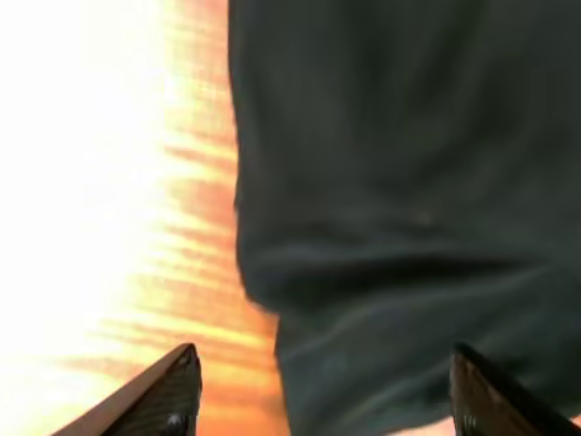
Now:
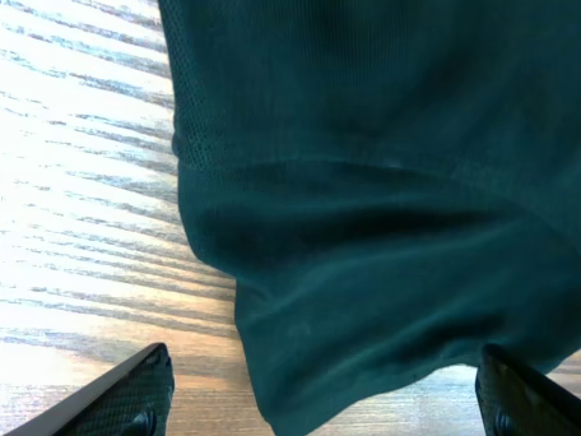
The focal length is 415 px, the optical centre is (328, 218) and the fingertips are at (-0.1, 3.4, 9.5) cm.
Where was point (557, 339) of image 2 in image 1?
out of view
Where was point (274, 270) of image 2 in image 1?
[317, 310]
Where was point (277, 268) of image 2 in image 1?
[319, 308]
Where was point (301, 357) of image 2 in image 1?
[335, 389]
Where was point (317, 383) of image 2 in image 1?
[350, 415]
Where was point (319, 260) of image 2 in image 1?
[357, 302]
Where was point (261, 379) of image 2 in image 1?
[297, 413]
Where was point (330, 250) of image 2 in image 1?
[367, 293]
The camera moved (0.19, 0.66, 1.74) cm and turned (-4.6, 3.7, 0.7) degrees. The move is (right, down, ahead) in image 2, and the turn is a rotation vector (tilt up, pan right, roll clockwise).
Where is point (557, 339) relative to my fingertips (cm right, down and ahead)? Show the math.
Match in image 1: out of view, so can't triangulate
Estimated depth ≈ 20.9 cm
Right of the camera ≈ 11.7 cm
Down from the camera ≈ 6.2 cm
From the fingertips = (right, down, depth) − fingertips = (11.7, 6.2, 20.9) − (-0.1, 3.4, 9.5) = (11.8, 2.8, 11.4) cm
Between the fingers? no
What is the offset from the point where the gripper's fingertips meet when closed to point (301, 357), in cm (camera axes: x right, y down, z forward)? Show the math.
Match in image 1: (335, 389)
Lens distortion: small
Without the rotation = (335, 389) rotated by (4.6, -3.7, -0.7) degrees = (310, 351)
Shift in x = 310 − 301 = 9 px, too small to triangulate
Estimated depth ≈ 17.6 cm
Right of the camera = (x − centre x) × depth ÷ focal length = (301 − 328) × 17.6 ÷ 415 = -1.1 cm
Down from the camera = (y − centre y) × depth ÷ focal length = (357 − 218) × 17.6 ÷ 415 = 5.9 cm
From the fingertips = (right, down, depth) − fingertips = (-1.1, 5.9, 17.6) − (-0.1, 3.4, 9.5) = (-1.0, 2.5, 8.1) cm
Between the fingers? no
